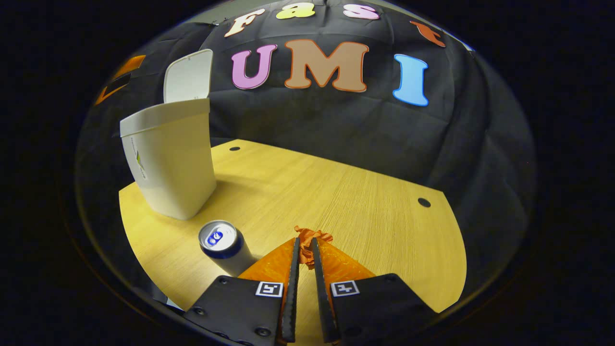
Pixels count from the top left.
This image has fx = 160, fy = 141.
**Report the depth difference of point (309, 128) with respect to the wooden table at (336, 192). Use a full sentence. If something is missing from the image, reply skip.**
How much farther point (309, 128) is than the wooden table at (336, 192) from the camera: 21.4 centimetres.

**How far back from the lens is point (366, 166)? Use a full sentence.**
The camera is separated from point (366, 166) by 61.4 centimetres.

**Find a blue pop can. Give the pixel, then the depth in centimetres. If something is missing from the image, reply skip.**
(225, 245), 13.6 centimetres

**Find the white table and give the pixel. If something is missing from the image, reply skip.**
skip

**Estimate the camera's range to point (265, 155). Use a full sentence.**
In camera coordinates, point (265, 155) has a depth of 58.7 centimetres.

